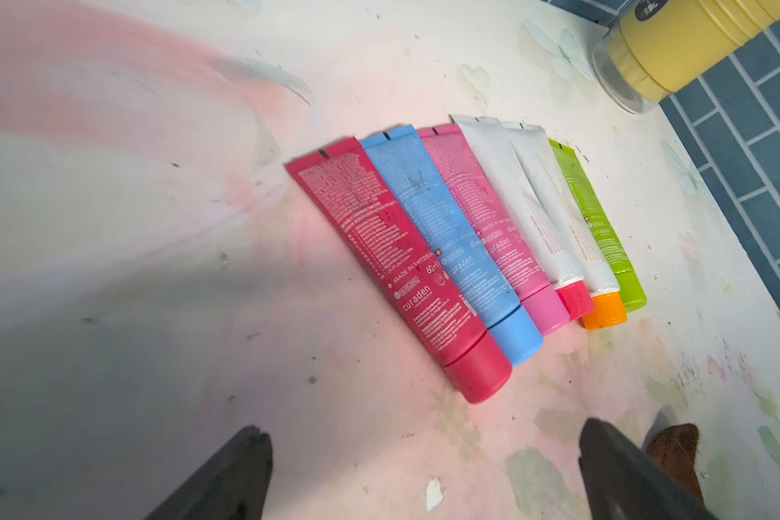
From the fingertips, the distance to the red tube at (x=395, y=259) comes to 9 centimeters.
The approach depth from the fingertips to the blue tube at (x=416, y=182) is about 14 centimeters.
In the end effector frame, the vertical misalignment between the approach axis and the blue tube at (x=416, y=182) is 1 centimeter up.
